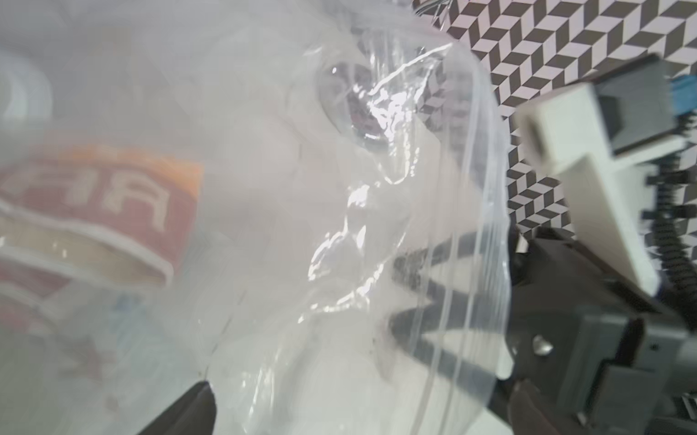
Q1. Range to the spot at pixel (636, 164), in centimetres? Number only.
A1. 12.1

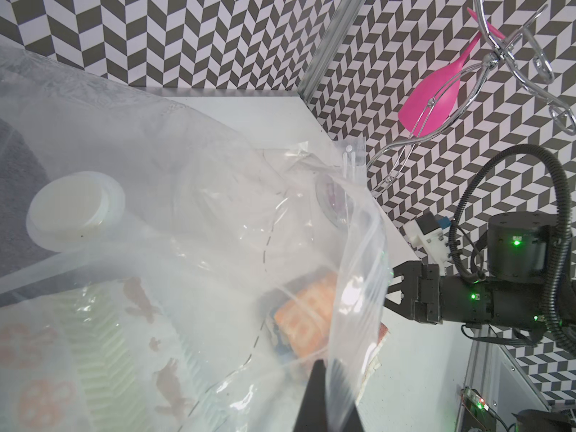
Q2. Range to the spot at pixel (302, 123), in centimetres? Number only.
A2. 63.1

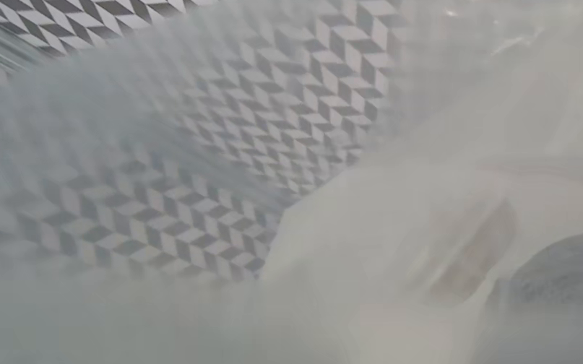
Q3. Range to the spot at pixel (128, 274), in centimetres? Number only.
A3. 10.9

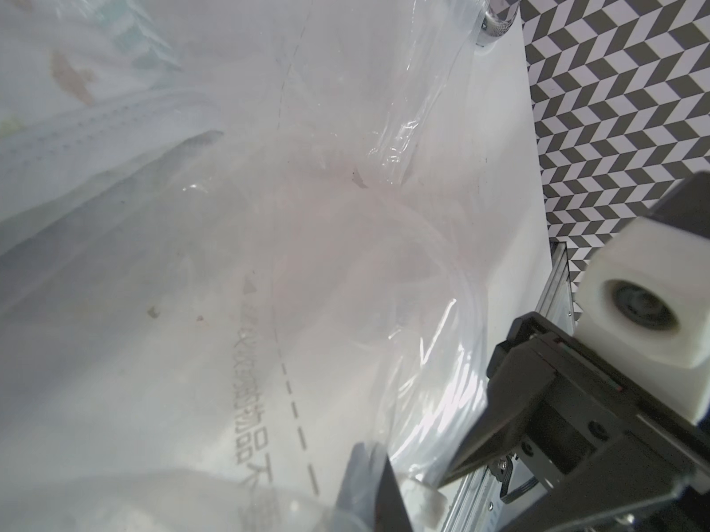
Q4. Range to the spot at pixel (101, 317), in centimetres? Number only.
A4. 10.8

